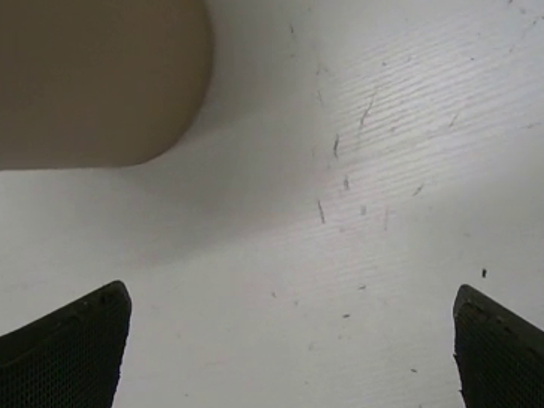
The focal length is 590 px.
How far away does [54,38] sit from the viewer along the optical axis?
10.58 inches

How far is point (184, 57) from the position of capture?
0.374 meters

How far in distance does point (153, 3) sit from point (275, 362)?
0.238 m

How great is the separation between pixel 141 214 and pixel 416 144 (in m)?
0.206

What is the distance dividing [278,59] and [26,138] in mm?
171

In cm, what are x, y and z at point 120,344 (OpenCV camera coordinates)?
(-3.7, 3.4, 14.4)

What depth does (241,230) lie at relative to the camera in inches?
15.96

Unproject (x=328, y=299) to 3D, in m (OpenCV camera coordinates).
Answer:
(0.037, 0.063, 0.381)

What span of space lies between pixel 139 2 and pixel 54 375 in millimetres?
260

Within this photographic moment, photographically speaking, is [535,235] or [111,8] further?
[535,235]

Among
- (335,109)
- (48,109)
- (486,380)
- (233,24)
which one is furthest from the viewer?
(233,24)

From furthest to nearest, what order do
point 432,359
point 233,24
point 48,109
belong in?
point 233,24
point 432,359
point 48,109

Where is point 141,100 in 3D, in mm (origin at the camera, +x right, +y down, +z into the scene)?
(-75, -59, 348)

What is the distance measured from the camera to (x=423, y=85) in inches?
14.00

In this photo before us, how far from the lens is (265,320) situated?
399 millimetres

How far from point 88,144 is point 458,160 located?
0.217m

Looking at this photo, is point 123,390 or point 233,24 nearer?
point 233,24

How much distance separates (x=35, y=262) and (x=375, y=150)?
11.34 inches

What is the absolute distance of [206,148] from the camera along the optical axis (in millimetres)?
415

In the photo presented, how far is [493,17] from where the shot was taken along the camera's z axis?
339 millimetres

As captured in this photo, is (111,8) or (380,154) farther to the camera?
(380,154)

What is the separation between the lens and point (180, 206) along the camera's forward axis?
0.424 meters

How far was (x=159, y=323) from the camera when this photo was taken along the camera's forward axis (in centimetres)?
43.2
